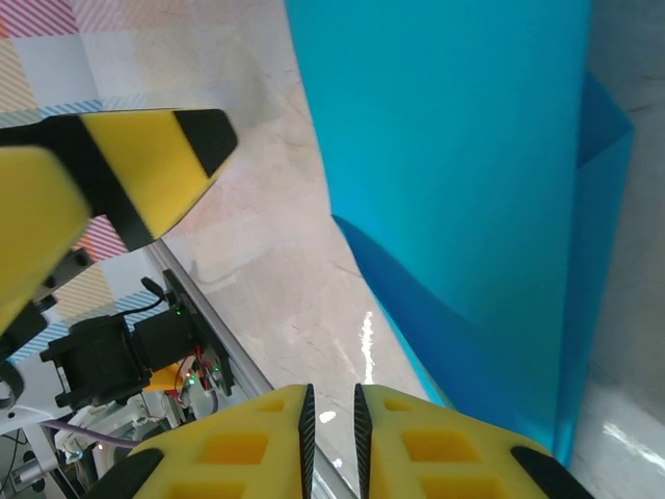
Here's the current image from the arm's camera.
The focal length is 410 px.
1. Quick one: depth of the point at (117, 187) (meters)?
Close to 0.169 meters.
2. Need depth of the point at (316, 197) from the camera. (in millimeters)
Close to 161 millimeters.
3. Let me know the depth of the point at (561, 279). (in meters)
I'd estimate 0.080 meters.
